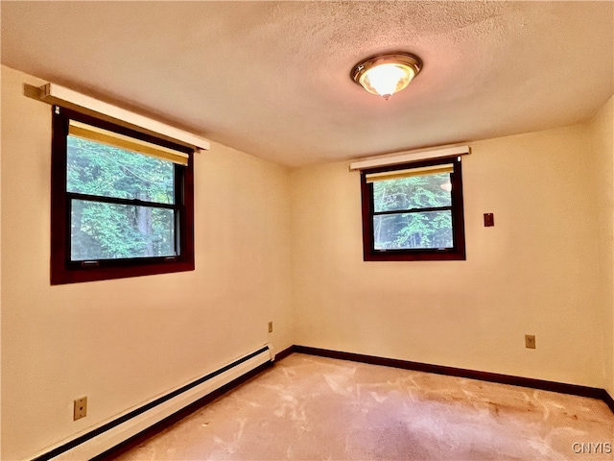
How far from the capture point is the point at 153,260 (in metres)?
2.44

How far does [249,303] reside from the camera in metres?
3.37

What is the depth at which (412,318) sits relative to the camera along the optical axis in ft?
11.0

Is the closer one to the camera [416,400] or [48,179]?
[48,179]

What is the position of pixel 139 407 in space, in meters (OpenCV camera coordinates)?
(-1.16, 1.23, 2.21)

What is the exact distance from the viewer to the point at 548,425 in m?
2.25

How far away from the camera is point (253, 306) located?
11.2 feet

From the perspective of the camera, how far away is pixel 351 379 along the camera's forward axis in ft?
10.2

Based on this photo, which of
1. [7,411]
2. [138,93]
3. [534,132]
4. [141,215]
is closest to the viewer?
[7,411]

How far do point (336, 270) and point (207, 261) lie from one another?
1.55 metres

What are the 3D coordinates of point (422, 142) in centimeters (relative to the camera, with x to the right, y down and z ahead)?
(114, -86, 313)

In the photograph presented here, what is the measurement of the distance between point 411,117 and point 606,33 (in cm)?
116

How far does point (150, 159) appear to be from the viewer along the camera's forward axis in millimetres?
2488

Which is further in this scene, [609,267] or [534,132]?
[534,132]

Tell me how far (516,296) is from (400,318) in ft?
3.60

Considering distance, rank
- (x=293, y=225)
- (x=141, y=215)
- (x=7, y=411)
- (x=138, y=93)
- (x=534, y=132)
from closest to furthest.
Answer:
1. (x=7, y=411)
2. (x=138, y=93)
3. (x=141, y=215)
4. (x=534, y=132)
5. (x=293, y=225)

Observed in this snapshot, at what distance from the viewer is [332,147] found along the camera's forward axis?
127 inches

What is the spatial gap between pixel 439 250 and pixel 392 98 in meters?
1.76

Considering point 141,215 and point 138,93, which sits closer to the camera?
point 138,93

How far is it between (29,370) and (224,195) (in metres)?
1.92

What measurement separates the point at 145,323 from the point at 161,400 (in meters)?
0.59

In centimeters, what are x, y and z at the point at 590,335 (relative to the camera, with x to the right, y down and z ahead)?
(238, 88, 267)

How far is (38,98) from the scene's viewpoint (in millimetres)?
1793
